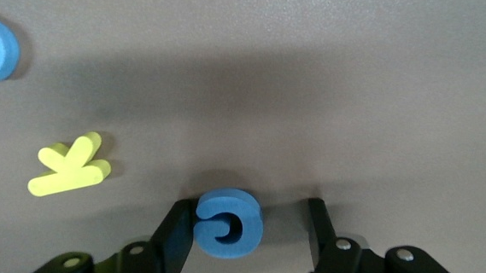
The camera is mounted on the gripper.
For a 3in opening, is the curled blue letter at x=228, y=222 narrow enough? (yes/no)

yes

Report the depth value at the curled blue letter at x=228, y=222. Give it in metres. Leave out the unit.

0.150

